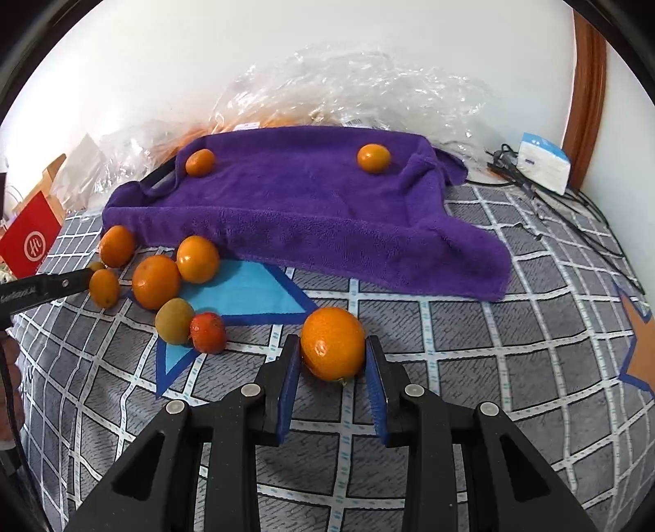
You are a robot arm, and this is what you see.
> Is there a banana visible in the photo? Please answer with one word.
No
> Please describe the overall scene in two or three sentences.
A black two-jawed gripper extends over a surface covered with a grey and white grid-patterned cloth decorated with stars. Several round fruits, mostly orange in colour, are scattered on the left and in the centre, and two more rest on a purple cloth. Clear plastic packaging, dark cables and a small white and blue box lie towards the back, in front of a white wall.
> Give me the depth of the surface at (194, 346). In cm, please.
13.1cm.
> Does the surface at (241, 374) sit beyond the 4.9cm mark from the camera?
Yes.
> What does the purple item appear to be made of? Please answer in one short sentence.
It appears to be made of a soft, towel-like fabric.
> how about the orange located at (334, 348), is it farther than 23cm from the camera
No.
